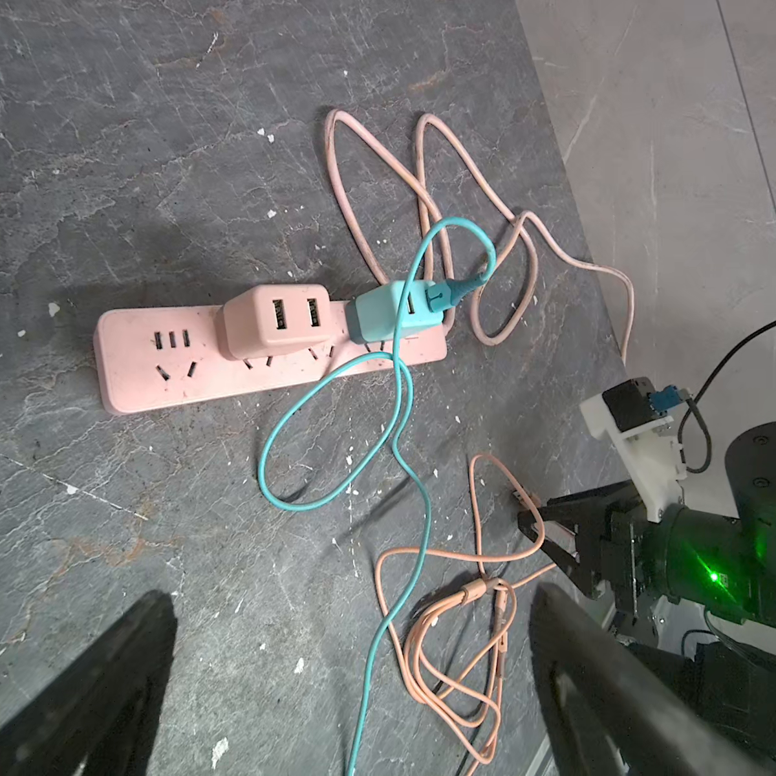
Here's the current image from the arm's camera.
Scanning this image right to left, as in Arabic, would you reach the pink power strip seen at column 163, row 376 before or after the centre?
after

Looking through the camera, which side of the teal charger seen at column 381, row 318 does the pink power strip seen at column 163, row 376 sit on, right or left?
left

